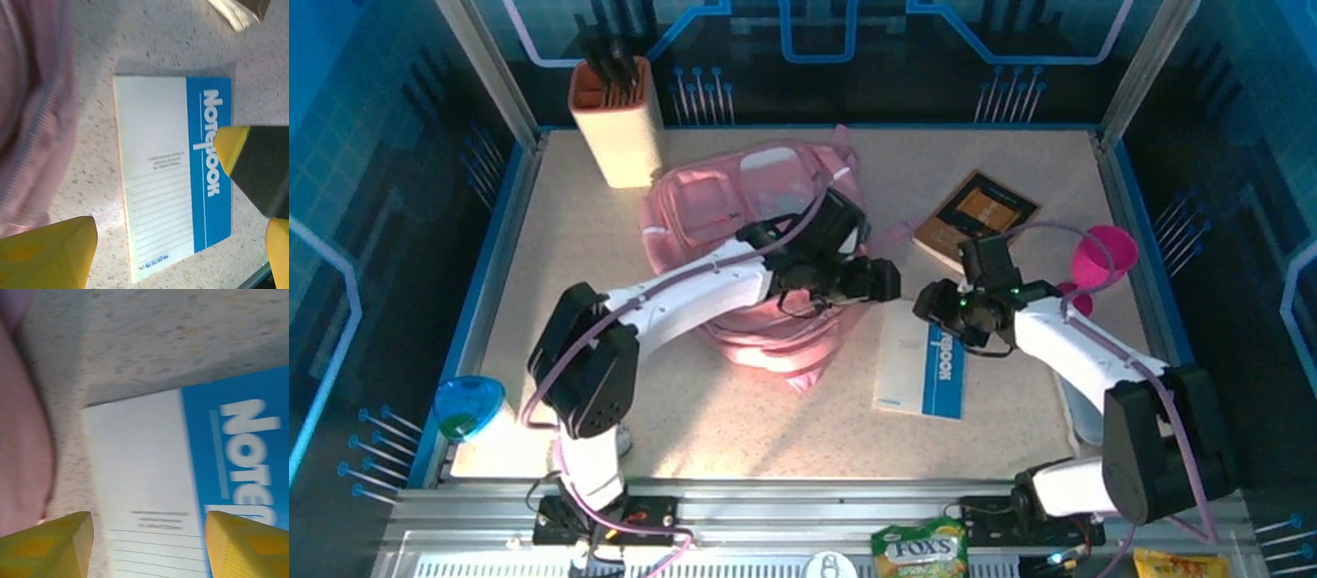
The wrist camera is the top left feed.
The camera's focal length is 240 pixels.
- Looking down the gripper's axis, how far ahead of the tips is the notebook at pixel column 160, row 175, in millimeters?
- About 129 mm
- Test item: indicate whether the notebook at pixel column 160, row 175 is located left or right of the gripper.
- Left
